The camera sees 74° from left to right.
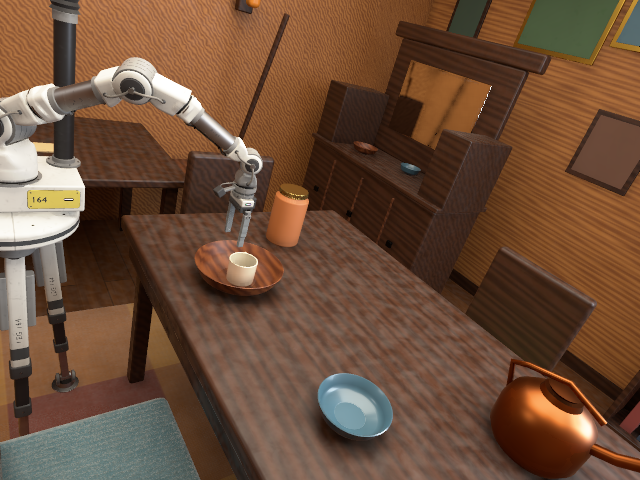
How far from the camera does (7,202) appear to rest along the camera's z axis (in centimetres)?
110.3

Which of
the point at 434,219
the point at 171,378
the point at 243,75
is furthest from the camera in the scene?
the point at 243,75

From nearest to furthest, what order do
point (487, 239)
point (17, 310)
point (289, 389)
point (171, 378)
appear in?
point (289, 389) < point (17, 310) < point (171, 378) < point (487, 239)

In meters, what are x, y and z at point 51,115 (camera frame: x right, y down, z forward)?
(-0.650, -0.301, 1.032)

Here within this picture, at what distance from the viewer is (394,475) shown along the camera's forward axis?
89.8 cm

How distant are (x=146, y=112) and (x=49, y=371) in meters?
1.672

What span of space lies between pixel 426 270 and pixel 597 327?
1195mm

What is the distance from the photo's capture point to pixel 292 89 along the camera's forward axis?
3.236 m

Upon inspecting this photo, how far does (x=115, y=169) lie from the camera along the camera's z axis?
196.2 centimetres

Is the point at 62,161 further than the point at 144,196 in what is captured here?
No

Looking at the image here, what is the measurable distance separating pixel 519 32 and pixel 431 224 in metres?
1.694

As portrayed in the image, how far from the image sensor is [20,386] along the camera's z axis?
4.281 feet

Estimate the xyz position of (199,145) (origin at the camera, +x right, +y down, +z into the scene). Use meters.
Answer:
(-0.860, -0.675, 3.045)

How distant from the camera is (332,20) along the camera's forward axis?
3.132 m

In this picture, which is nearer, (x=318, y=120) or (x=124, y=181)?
(x=124, y=181)

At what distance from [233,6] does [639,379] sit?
3177 mm

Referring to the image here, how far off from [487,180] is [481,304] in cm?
81.0

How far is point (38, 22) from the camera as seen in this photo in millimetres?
2208

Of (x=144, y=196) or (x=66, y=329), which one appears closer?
(x=66, y=329)

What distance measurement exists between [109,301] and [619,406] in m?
2.826

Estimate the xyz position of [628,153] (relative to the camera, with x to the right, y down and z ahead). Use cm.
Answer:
(183.5, -51.5, 253.7)

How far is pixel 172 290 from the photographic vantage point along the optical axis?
1.238 metres

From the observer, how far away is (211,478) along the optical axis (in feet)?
5.069
